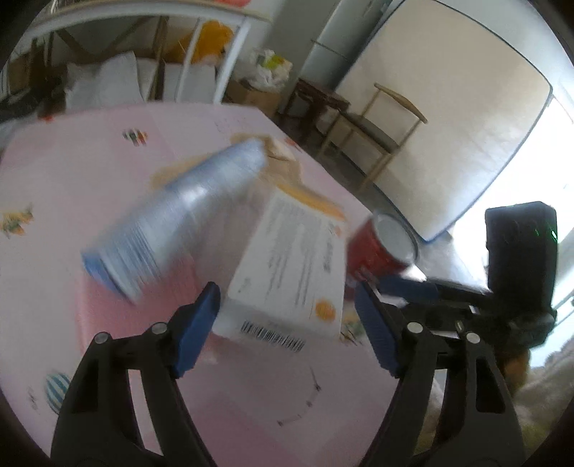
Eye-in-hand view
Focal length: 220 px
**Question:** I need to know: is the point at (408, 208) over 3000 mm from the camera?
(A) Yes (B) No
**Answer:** B

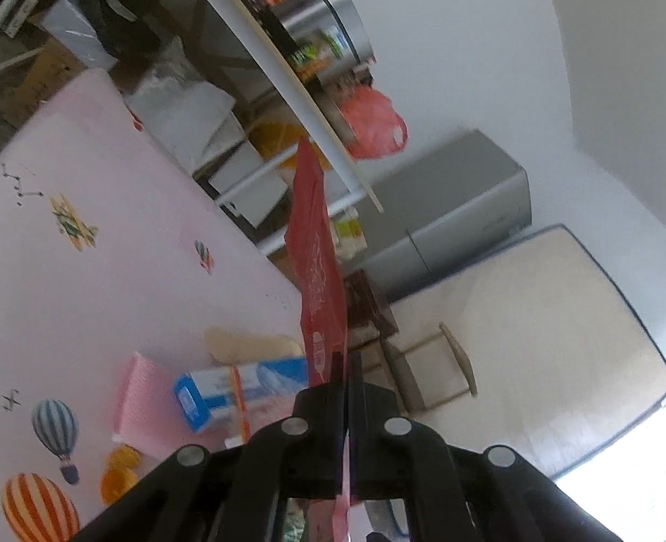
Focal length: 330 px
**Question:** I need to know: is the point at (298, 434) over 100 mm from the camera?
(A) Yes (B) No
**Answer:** B

